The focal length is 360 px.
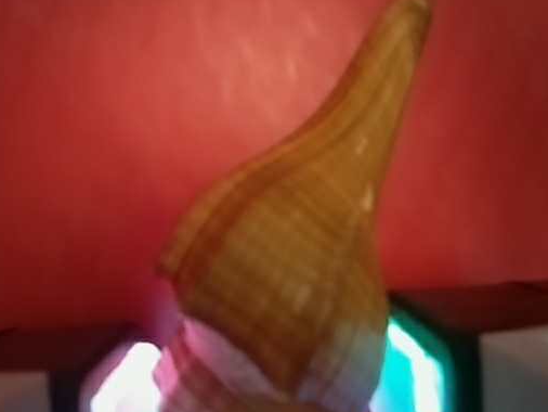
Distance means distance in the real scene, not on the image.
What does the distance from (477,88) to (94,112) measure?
7.9 cm

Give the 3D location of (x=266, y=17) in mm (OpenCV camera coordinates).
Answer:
(-1, -37, 70)

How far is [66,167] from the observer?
68 millimetres

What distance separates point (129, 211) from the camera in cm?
7.0

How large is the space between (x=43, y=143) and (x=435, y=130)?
0.261 feet

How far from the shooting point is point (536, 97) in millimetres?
78

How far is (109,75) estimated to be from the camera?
0.067m

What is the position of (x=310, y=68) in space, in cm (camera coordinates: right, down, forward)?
(0.7, -2.7, 7.2)

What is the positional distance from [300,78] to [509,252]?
0.061 metres

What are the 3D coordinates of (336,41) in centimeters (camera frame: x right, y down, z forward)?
(1.2, -3.3, 7.2)

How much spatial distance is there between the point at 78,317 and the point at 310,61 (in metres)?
0.070

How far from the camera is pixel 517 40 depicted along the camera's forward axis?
0.076m

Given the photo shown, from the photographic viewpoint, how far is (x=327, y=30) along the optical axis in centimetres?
7.1

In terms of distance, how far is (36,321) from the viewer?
0.228 ft

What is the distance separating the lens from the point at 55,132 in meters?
0.067

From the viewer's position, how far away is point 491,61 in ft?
0.249

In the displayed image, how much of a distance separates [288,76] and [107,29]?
1.41 inches
